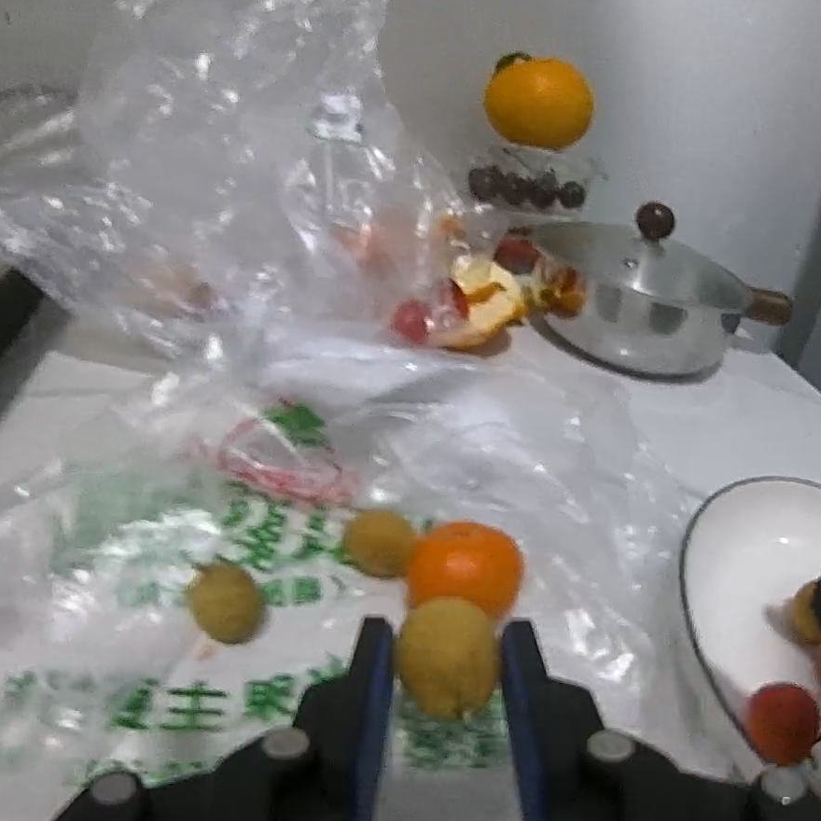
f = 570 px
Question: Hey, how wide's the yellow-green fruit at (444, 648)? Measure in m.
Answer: 0.021 m

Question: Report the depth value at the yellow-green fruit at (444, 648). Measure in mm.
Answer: 111 mm

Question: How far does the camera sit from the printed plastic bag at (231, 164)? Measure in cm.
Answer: 23.1 cm

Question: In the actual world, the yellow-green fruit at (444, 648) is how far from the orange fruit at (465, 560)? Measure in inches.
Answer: 2.6 in

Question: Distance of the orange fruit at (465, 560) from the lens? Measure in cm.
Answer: 17.7 cm

